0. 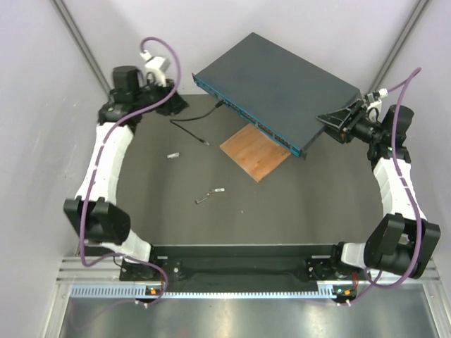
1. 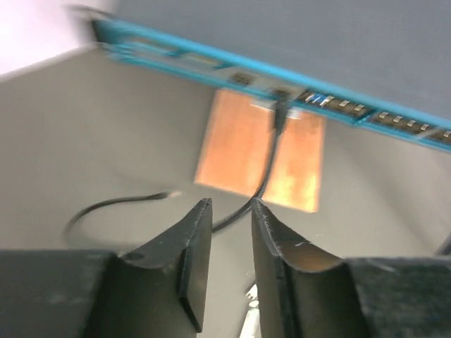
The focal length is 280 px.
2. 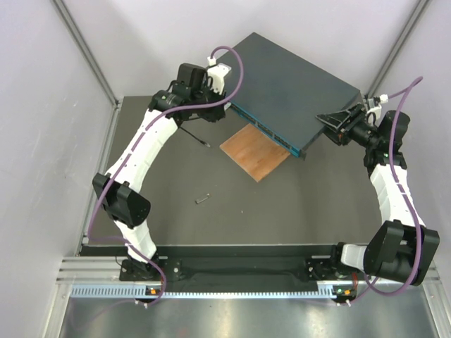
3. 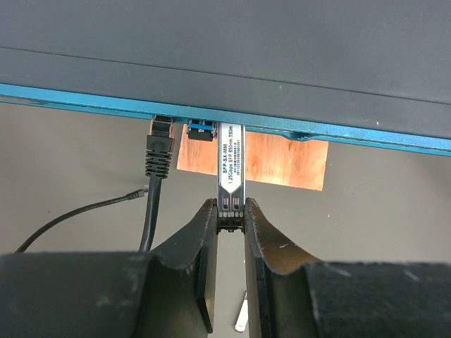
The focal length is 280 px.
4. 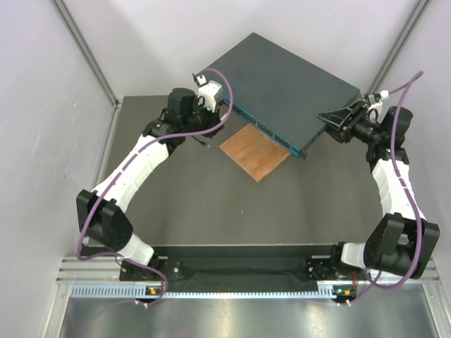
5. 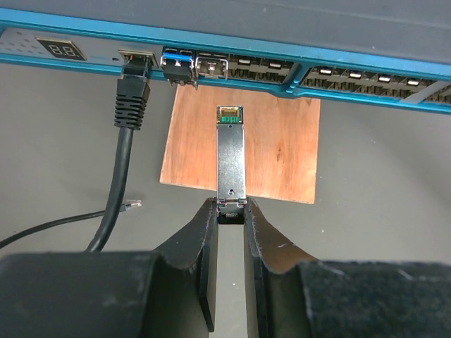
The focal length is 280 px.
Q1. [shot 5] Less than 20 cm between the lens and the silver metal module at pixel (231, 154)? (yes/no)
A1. yes

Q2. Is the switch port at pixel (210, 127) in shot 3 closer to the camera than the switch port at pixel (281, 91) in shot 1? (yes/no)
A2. yes

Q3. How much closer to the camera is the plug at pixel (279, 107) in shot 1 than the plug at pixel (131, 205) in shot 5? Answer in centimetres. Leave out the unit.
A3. 15.3

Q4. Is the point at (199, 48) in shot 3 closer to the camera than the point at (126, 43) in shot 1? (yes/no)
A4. yes

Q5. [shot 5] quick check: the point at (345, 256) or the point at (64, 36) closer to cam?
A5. point at (64, 36)

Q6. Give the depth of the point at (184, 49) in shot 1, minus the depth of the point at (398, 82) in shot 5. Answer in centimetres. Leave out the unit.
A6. 5.9

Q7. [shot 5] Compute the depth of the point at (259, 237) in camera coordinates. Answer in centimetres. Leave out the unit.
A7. 9.1

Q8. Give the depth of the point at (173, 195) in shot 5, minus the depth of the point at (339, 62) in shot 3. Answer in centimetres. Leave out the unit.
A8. 26.4

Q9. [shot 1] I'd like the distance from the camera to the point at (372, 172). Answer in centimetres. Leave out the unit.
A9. 57.3

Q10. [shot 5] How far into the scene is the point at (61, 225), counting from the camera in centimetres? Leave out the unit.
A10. 36.4

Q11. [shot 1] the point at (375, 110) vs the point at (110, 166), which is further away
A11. point at (110, 166)

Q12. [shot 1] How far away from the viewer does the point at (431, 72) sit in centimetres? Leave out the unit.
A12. 23.3

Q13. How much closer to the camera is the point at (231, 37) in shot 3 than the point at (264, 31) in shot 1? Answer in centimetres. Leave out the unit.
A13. 7.9

